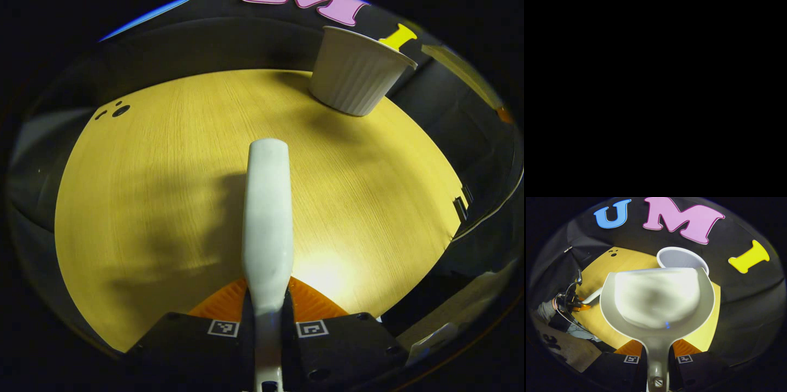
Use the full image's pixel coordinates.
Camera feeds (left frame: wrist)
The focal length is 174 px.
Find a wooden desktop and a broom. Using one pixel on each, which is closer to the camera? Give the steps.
Wooden desktop: pixel (145, 206), depth ≈ 18.2 cm
Broom: pixel (268, 218), depth ≈ 11.7 cm
Depths: 11.7 < 18.2
Closer to the camera: broom
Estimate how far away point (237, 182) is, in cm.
21.8
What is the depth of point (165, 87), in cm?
30.5
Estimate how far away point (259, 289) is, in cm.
9.9
